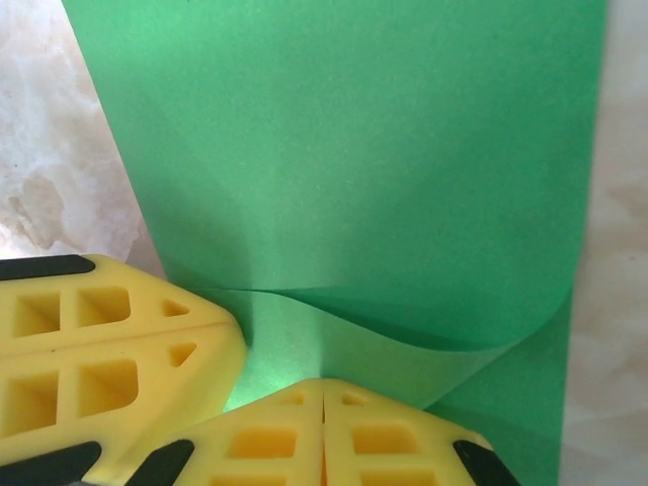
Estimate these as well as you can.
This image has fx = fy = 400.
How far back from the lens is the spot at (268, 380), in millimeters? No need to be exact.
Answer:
101
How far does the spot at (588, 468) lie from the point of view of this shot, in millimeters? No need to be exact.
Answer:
67
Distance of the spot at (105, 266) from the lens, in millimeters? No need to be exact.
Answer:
90
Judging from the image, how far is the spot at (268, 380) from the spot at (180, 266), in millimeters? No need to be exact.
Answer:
38
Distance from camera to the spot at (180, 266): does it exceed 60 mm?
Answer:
Yes.
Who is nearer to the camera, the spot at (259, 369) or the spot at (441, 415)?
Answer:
spot at (441, 415)
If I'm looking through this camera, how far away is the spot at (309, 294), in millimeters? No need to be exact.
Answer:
84
